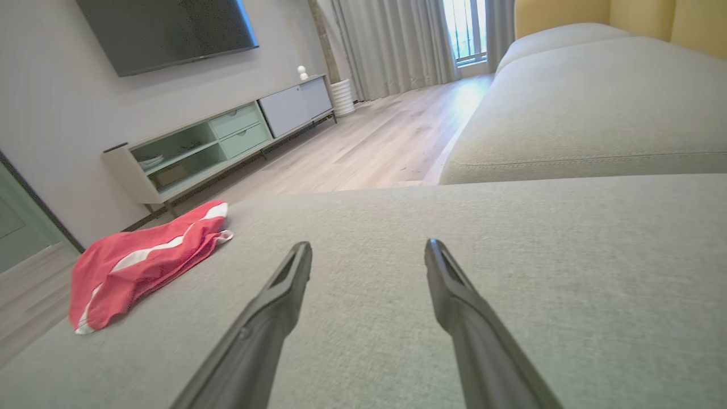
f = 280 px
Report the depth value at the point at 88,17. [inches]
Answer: 59.4
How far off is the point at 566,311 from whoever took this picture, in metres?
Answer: 0.160
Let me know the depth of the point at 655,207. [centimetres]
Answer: 21.5
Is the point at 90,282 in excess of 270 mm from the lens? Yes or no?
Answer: yes
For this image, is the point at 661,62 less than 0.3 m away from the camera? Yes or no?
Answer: no
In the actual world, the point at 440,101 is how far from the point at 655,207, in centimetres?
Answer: 258.0
